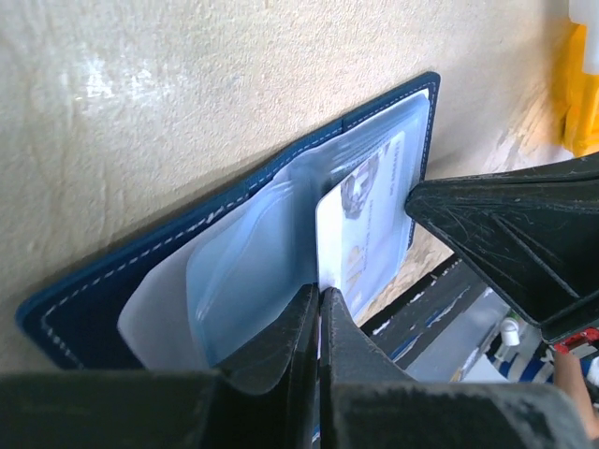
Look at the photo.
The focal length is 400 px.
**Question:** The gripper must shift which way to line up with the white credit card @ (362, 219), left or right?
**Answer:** right

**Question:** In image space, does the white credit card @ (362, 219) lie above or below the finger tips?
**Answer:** above

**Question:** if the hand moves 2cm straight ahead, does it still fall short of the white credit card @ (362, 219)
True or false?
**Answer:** true

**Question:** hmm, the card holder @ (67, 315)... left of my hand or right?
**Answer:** left

